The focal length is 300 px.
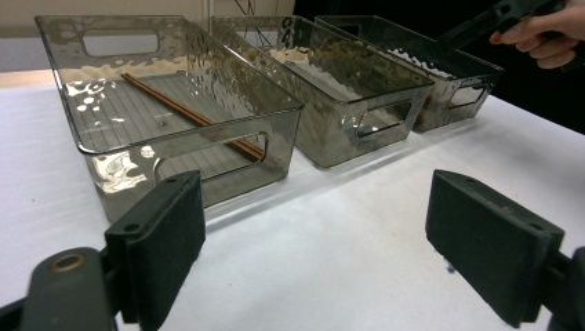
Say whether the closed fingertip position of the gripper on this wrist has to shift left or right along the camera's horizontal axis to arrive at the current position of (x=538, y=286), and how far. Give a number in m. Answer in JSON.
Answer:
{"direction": "right", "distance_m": 0.045}

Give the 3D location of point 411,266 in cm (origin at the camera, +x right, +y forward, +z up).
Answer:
(9.1, 22.7, -7.7)

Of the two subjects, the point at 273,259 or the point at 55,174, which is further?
the point at 55,174

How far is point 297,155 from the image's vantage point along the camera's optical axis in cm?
31.5

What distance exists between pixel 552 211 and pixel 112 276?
1.300 ft

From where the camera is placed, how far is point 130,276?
0.204ft

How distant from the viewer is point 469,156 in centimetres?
37.0

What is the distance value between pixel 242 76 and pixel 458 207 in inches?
10.18

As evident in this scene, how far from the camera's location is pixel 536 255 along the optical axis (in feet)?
0.21

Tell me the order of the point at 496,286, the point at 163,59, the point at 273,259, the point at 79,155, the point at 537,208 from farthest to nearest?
1. the point at 163,59
2. the point at 537,208
3. the point at 79,155
4. the point at 273,259
5. the point at 496,286

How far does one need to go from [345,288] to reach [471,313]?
3.46 inches

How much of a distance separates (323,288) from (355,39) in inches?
14.06

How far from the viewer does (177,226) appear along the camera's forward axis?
7.7 centimetres

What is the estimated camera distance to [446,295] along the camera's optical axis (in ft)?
0.69

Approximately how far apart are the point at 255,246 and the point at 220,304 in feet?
0.16

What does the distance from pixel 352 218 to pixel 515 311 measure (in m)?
0.19

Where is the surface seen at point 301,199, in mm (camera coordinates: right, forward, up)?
(8, 265, -30)

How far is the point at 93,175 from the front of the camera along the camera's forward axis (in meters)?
0.17

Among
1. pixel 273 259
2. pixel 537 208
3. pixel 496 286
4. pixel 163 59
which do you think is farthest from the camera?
pixel 163 59

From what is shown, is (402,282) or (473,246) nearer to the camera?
(473,246)

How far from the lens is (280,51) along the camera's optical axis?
50.1 centimetres

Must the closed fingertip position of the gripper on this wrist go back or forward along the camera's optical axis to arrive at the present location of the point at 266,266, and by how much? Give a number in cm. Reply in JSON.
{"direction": "forward", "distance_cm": 9.4}

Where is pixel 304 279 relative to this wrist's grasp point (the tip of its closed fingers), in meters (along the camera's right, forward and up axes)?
(-0.001, 0.091, -0.070)

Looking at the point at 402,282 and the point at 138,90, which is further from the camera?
the point at 138,90

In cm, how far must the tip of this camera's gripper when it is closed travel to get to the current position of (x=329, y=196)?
16.3

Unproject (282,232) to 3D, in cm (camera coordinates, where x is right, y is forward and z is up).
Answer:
(-0.8, 23.3, -5.2)

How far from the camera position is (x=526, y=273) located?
6.6cm
